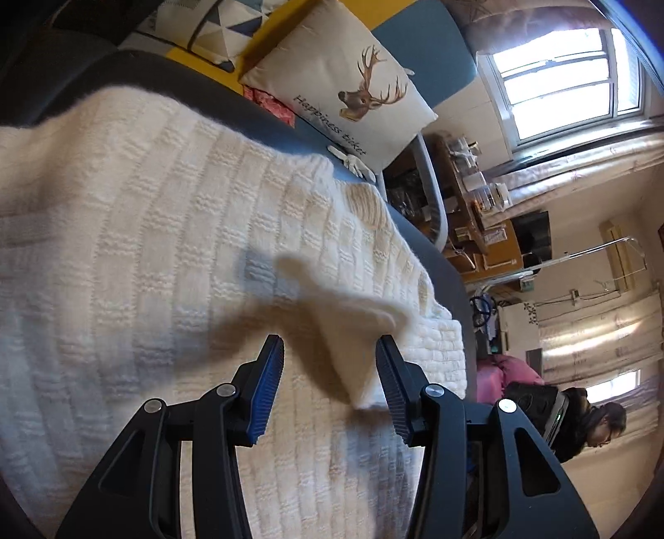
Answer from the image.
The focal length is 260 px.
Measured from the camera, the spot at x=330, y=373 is 0.174 meters away.
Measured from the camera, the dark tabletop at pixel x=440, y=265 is 0.491 meters away.
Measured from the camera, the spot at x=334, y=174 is 0.228 meters away.
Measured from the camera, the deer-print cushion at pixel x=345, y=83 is 0.470 meters away.
